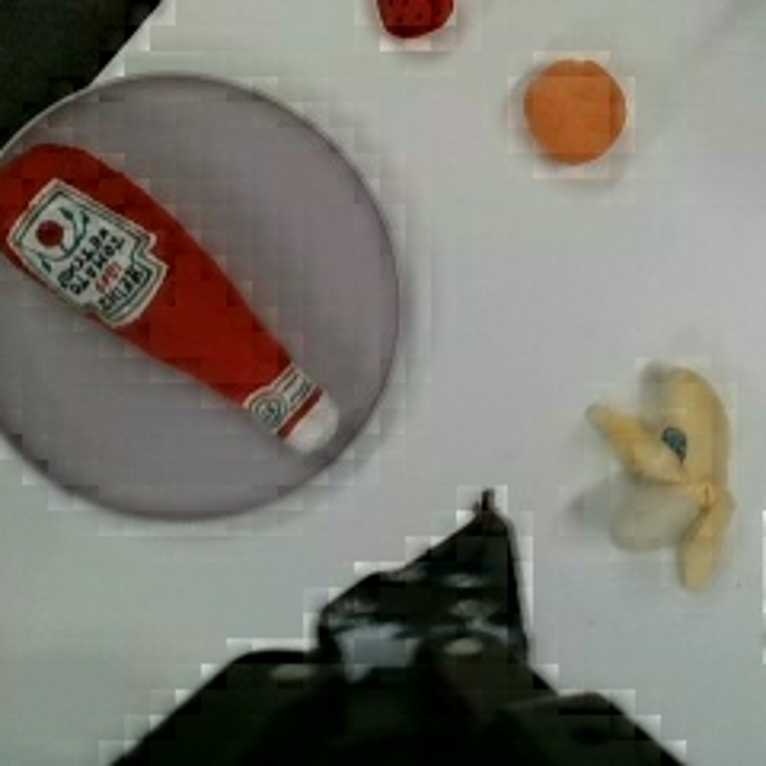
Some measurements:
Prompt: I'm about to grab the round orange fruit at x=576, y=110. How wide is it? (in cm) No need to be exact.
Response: 6 centimeters

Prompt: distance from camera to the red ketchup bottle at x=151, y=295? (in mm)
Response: 526 millimeters

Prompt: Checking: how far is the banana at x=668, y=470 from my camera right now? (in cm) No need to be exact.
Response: 57 centimeters

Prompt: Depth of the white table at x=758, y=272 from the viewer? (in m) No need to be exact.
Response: 0.58 meters

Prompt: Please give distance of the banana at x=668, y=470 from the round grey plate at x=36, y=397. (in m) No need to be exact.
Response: 0.37 meters

